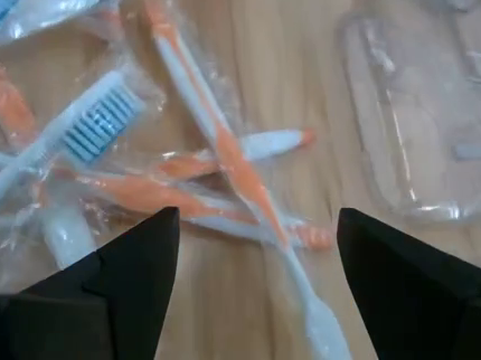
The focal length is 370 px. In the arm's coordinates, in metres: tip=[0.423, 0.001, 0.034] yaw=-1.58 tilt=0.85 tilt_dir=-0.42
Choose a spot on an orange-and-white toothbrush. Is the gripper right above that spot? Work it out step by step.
Orange-and-white toothbrush: pixel (326, 335)
Spot straight below the gripper: (202, 247)
Error right in the image: about 0.041 m
Error up in the image: about -0.033 m
Image right, in the arm's axes = (cos(yaw), sin(yaw)) = (cos(-1.58), sin(-1.58)) = (-0.009, -1.000)
Image up, in the arm's axes = (-sin(yaw), cos(yaw)) = (1.000, -0.009)
Move = error right * image right + error up * image up = 0.041 * (-0.009, -1.000) + (-0.033) * (1.000, -0.009) = (-0.033, -0.041) m
New position = tip + move = (0.423, 0.001) + (-0.033, -0.041) = (0.390, -0.040) m
Length of the move = sqrt((-0.033)^2 + (-0.041)^2) = 0.053 m
Lined up (within 0.02 m)? 0.053 >= 0.02, so no
